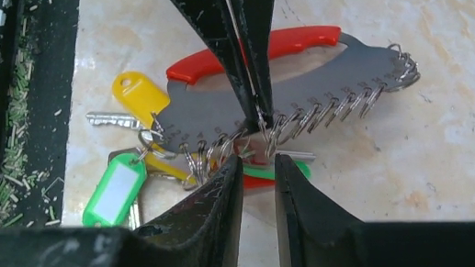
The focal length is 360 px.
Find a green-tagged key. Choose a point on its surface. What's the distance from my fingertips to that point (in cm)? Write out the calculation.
Where the fingertips would meet: at (260, 162), depth ≈ 14.9 cm
Green-tagged key: at (124, 177), depth ≈ 19.2 cm
Forward = object depth − fingertip depth = 19.2 − 14.9 = 4.3 cm
Right of the fingertips ≈ -7.4 cm
Down from the fingertips ≈ 1.4 cm
Total distance = √(forward² + right² + down²) = √(4.3² + (-7.4)² + 1.4²) = 8.7 cm
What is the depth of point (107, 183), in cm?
19.1
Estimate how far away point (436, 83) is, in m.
0.26
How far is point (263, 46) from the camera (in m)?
0.14
